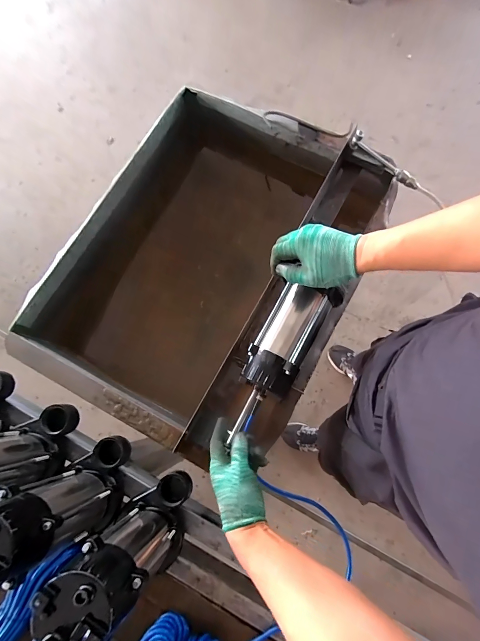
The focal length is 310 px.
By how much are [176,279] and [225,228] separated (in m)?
0.18

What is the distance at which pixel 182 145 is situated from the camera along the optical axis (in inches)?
32.96

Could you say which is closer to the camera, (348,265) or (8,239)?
(348,265)

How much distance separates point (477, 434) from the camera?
0.21 m

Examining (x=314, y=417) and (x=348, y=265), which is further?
(x=314, y=417)

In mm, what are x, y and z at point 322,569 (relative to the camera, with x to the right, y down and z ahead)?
(101, 304, 335)

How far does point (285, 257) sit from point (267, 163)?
20.24 inches

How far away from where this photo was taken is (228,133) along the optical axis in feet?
2.83

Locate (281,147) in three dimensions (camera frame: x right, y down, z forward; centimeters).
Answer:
(11.0, -42.4, 80.0)

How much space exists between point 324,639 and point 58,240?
1.89m

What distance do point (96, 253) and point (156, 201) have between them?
196mm

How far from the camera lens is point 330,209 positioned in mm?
679

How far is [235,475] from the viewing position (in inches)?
16.61

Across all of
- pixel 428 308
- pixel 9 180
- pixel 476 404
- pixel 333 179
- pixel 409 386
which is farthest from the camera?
pixel 9 180

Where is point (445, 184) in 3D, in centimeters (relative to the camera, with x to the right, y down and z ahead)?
(103.4, -66.6, 150.3)

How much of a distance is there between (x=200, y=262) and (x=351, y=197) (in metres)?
0.43

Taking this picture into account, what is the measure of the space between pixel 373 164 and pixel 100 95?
2008 millimetres

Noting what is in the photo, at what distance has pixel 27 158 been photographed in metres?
1.96

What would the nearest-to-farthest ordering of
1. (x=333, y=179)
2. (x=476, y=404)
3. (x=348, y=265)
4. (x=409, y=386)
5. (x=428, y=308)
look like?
1. (x=476, y=404)
2. (x=409, y=386)
3. (x=348, y=265)
4. (x=333, y=179)
5. (x=428, y=308)

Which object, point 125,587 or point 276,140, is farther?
point 276,140

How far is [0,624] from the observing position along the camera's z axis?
1.642ft

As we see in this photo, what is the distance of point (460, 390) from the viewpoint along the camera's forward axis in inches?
9.93

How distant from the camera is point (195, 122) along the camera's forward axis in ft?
2.79
